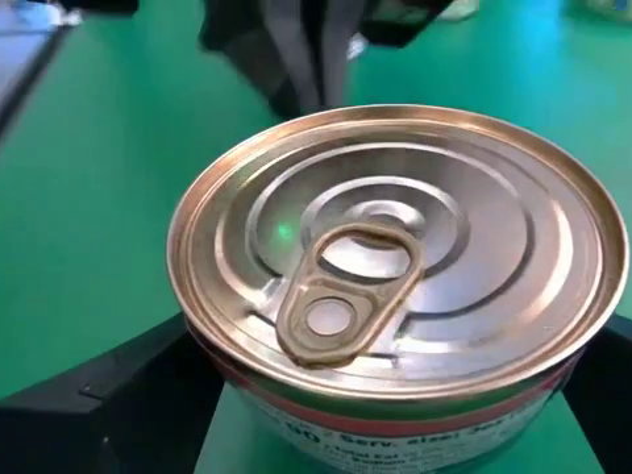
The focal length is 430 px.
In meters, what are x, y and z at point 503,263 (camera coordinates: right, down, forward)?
(0.035, 0.005, 0.078)

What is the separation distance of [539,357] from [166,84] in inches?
11.81

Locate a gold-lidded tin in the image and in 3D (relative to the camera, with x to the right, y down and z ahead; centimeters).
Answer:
(398,265), at (1.6, 0.5, 8.2)

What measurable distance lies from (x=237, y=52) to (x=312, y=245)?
0.149 meters

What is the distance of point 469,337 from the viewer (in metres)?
0.068

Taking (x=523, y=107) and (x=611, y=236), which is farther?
(x=523, y=107)

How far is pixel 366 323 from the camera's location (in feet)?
0.234

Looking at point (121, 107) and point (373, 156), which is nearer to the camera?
point (373, 156)

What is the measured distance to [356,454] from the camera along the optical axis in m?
0.077

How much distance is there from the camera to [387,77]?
30.7 centimetres

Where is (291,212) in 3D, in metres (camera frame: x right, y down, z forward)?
(-0.005, -0.005, 0.095)

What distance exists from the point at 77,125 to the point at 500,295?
0.271 m

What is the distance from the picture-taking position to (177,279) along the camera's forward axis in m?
0.082

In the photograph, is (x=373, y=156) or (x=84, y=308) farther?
(x=84, y=308)

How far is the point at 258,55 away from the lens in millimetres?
193

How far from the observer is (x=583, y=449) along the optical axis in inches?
4.97

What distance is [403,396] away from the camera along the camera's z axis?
6.1 centimetres

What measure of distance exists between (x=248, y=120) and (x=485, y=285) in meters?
0.219
